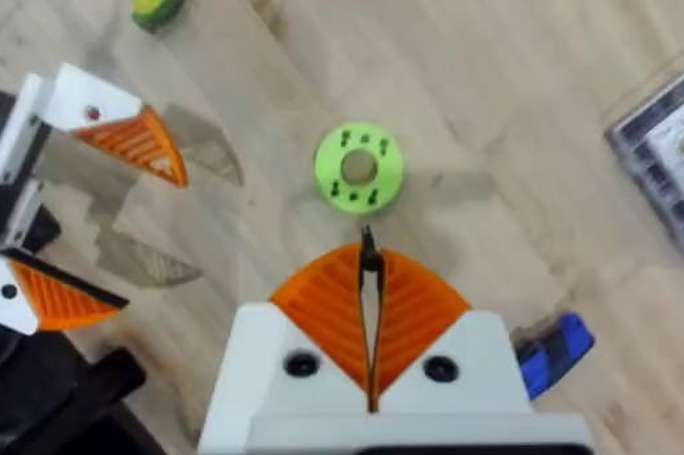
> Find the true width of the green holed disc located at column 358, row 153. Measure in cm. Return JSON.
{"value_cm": 8.8}
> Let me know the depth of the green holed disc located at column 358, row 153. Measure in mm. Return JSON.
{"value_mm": 492}
